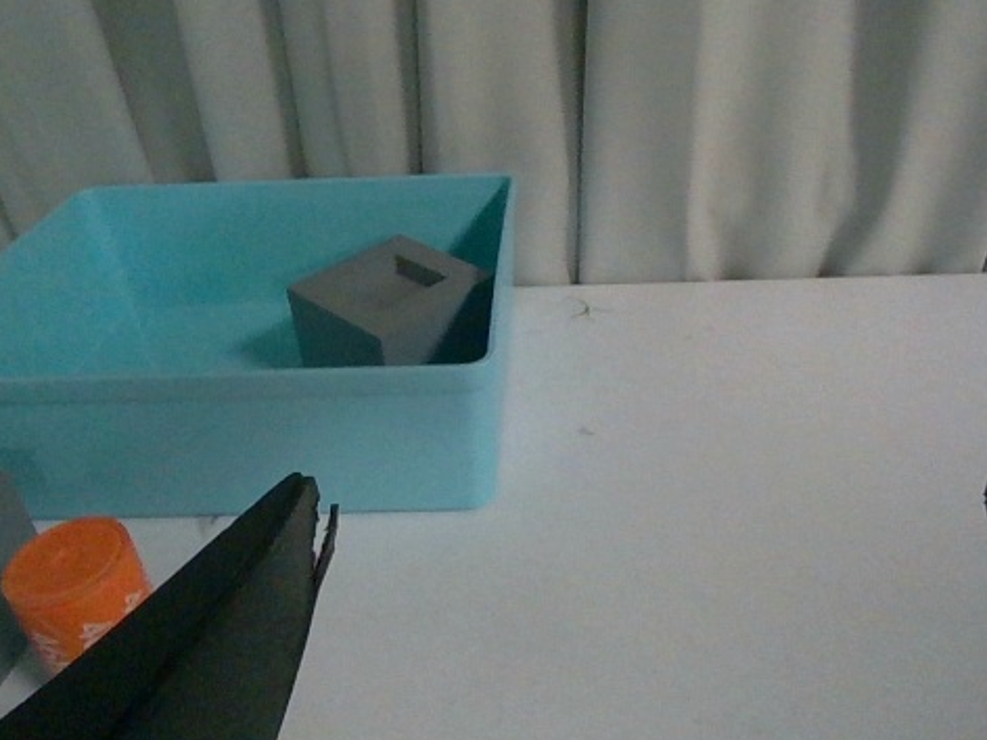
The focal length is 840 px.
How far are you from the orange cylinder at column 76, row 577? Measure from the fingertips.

Approx. 30 centimetres

